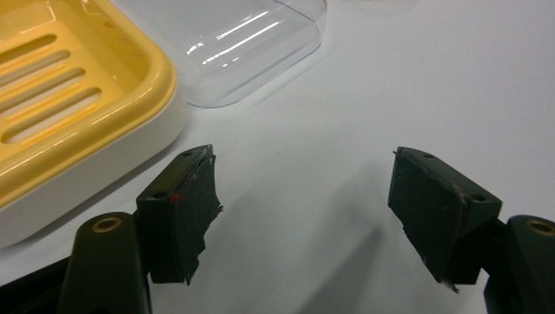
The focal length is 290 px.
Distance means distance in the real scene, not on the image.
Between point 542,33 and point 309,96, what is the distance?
0.513ft

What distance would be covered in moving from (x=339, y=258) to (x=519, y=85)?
138mm

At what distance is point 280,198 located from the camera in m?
0.124

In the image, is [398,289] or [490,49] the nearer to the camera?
[398,289]

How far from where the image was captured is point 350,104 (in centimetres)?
14.6

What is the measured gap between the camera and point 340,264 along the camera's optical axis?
0.110m

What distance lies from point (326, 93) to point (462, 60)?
8.4 centimetres

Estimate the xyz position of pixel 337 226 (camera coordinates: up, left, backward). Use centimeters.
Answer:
(-2.9, -2.5, -11.7)

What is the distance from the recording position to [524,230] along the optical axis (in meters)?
0.061

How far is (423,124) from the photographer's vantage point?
14.0cm

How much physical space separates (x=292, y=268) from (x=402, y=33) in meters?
0.153

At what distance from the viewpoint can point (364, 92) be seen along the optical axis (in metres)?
0.150

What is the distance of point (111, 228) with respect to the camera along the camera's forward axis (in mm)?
64

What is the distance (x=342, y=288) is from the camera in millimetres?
106

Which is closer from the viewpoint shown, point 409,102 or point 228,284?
point 228,284

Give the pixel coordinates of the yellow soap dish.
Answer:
(67, 98)

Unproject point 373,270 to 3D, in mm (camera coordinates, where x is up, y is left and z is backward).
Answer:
(-44, -37, -109)

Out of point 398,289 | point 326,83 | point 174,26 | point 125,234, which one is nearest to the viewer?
point 125,234
